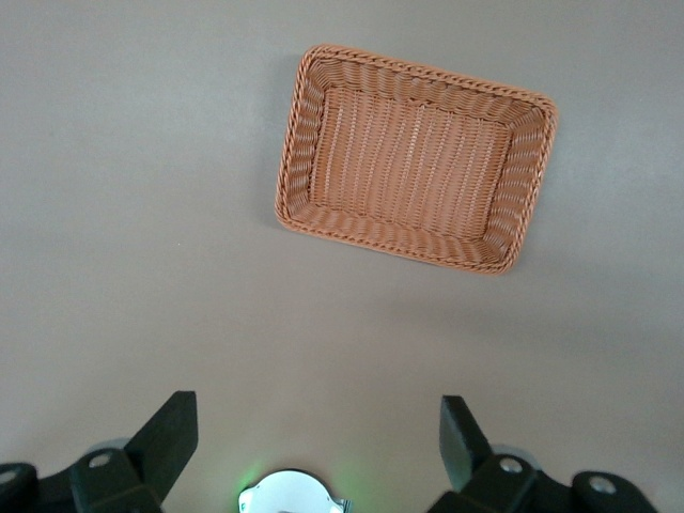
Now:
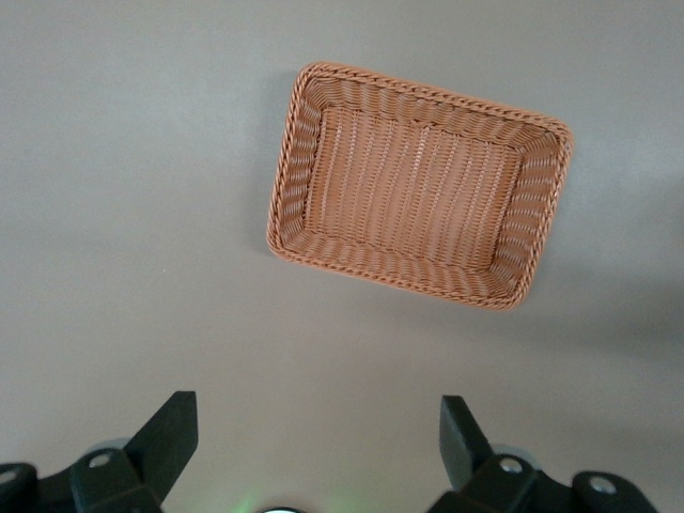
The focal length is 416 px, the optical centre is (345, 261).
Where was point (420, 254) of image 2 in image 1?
[417, 225]
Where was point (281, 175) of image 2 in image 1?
[288, 151]
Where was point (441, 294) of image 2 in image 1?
[437, 260]
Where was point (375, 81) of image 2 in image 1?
[374, 62]
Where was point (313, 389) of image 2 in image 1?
[319, 354]
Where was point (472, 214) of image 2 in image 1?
[466, 186]
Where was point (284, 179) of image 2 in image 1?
[291, 154]
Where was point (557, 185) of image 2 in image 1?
[543, 156]
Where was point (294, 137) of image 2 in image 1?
[299, 115]
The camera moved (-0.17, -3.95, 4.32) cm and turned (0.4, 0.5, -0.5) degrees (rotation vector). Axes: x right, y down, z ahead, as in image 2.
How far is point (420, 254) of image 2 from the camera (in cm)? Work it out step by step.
Same point in image 1: (417, 225)
Lens distortion: small
Corrected for the turn = (417, 225) rotated by (-0.4, -0.5, 0.5) degrees = (414, 229)
Disparity in y = 229 - 254 = -25 px
Pixels from centre = 229 - 261 = -32 px
Depth = (focal length × move down - pixels from centre × move ahead) / disparity = (416 × (-3.95) - (-32) × 4.32) / (-25) = (-1643.2 - (-138.24)) / (-25) = -1504.96 / (-25) = 60.2 cm
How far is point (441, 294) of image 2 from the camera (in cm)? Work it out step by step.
Same point in image 1: (437, 260)
Lens distortion: small
Corrected for the turn = (437, 260) rotated by (-0.4, -0.5, 0.5) degrees = (433, 264)
Disparity in y = 264 - 294 = -30 px
Pixels from centre = 264 - 261 = 3 px
Depth = (focal length × move down - pixels from centre × move ahead) / disparity = (416 × (-3.95) - 3 × 4.32) / (-30) = (-1643.2 - 12.96) / (-30) = -1656.16 / (-30) = 55.2 cm
